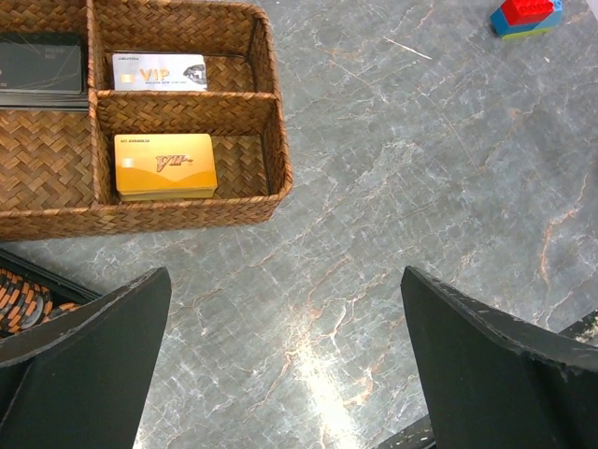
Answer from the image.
Q: Looking down the gripper's axis, how far ahead of the tips is the wicker tray near 15,166?
A: 18.3 cm or so.
Q: The wicker tray near 15,166 is to the right of the end effector, true?
A: No.
